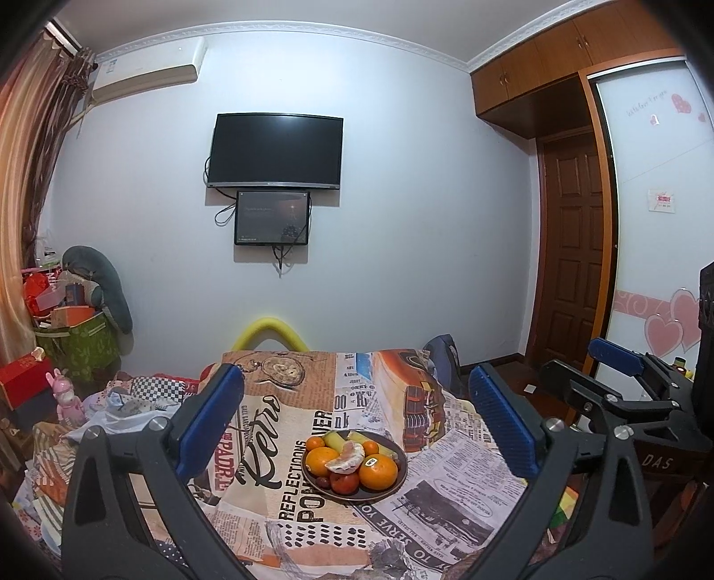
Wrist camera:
The camera is separated from the bench at (277, 486) by 0.359 meters.
When the spot at (524, 281) and the dark round plate at (398, 480) are compared by camera distance, the farther is the spot at (524, 281).
The distance from the camera to the red tomato at (345, 482) comes out to 0.352 meters.
The distance from the camera to the sticker at (370, 462) comes out to 0.380 meters.
The spot at (191, 312) sits 1.328 meters from the camera.
The spot at (580, 361) is farther from the camera than the spot at (245, 78) by 0.325 meters.
Measured from the camera, the spot at (434, 429) is 0.543 meters away.
In the real scene, the red tomato at (345, 482) and the spot at (524, 281) are separated by 2.251 meters, point to point.
